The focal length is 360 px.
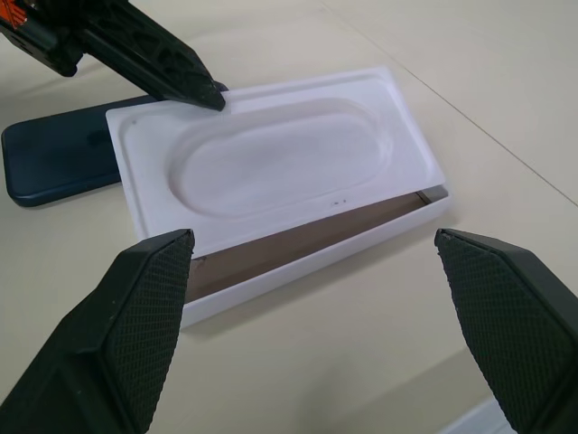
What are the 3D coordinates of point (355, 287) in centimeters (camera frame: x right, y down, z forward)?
(3.6, 3.6, 18.2)

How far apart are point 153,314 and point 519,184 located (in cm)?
25.2

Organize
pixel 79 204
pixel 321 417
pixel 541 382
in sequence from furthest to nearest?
pixel 79 204
pixel 321 417
pixel 541 382

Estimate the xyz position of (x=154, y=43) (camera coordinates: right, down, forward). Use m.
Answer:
(-0.062, -0.082, 0.169)

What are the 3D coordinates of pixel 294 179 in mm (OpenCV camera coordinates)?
(6, -20, 194)

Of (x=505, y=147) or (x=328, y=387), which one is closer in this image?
(x=328, y=387)

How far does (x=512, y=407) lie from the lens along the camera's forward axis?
0.069 m

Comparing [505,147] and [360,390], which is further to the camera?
[505,147]

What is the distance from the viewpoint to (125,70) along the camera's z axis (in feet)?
0.562

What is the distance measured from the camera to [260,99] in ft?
0.658

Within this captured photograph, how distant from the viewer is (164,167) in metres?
0.178

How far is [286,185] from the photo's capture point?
0.191 m

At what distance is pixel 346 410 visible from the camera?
5.97 inches

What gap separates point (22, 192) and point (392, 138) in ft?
0.722

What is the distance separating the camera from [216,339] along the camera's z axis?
161 millimetres

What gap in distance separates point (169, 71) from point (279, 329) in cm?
13.5

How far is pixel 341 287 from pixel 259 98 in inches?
4.46

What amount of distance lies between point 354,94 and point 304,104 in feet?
0.115

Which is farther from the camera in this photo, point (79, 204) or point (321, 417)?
point (79, 204)

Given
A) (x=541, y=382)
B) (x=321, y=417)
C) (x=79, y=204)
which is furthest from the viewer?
(x=79, y=204)

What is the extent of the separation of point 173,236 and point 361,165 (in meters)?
0.137

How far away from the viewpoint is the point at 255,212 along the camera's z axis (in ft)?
0.586

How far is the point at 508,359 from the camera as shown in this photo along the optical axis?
0.229 ft
